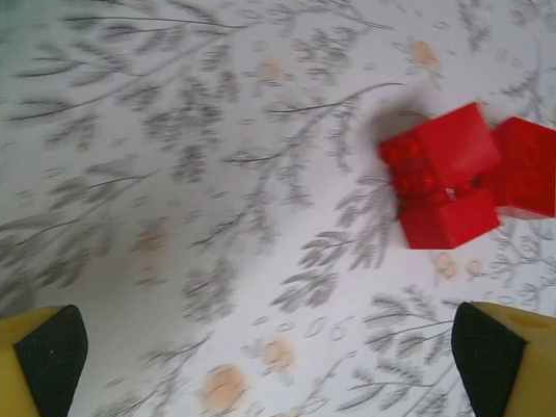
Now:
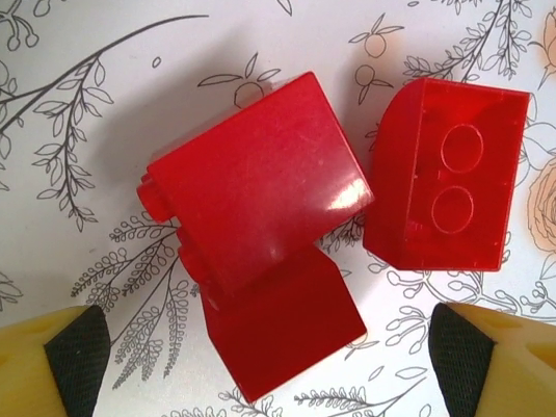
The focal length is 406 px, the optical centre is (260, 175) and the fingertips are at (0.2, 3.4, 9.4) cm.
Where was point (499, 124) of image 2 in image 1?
[546, 145]
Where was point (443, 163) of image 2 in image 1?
[524, 158]
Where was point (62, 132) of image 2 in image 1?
[341, 125]
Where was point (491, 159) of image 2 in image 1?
[544, 162]
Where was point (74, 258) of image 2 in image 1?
[339, 189]
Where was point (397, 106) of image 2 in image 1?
[497, 133]
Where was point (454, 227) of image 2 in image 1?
[531, 192]
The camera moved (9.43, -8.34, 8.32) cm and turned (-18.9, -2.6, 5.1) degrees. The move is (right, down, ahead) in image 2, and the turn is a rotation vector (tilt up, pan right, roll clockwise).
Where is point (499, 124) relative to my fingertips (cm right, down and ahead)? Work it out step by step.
Match in image 1: (546, 145)
Lens distortion: small
Without the rotation = (546, 145) rotated by (18.9, 2.6, -5.1) degrees = (594, -33)
Disparity in y = -33 - 124 = -157 px
Pixels from centre = -33 - 175 = -208 px
Depth = (focal length · move down - pixels from centre · move ahead) / disparity = (406 · (-8.34) - (-208) · 8.32) / (-157) = (-3386.04 - (-1730.56)) / (-157) = -1655.48 / (-157) = 10.5 cm
Right of the camera = (x - centre x) · depth / focal length = (499 - 260) · 10.5 / 406 = 6.2 cm
Down from the camera = (y - centre y) · depth / focal length = (124 - 175) · 10.5 / 406 = -1.3 cm
Offset = (right, down, depth) - fingertips = (6.2, -1.3, 10.5) - (0.2, 3.4, 9.4) = (6.0, -4.7, 1.1) cm
Would the fingertips close on that exact spot? no
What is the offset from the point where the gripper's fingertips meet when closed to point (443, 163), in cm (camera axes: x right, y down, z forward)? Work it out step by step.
Match in image 1: (524, 158)
Lens distortion: small
Without the rotation = (524, 158) rotated by (18.9, 2.6, -5.1) degrees = (566, -14)
Disparity in y = -14 - 163 = -177 px
Pixels from centre = -14 - 175 = -189 px
Depth = (focal length · move down - pixels from centre · move ahead) / disparity = (406 · (-8.34) - (-189) · 8.32) / (-177) = (-3386.04 - (-1572.48)) / (-177) = -1813.56 / (-177) = 10.2 cm
Right of the camera = (x - centre x) · depth / focal length = (443 - 260) · 10.2 / 406 = 4.6 cm
Down from the camera = (y - centre y) · depth / focal length = (163 - 175) · 10.2 / 406 = -0.3 cm
Offset = (right, down, depth) - fingertips = (4.6, -0.3, 10.2) - (0.2, 3.4, 9.4) = (4.4, -3.7, 0.8) cm
Would the fingertips close on that exact spot? no
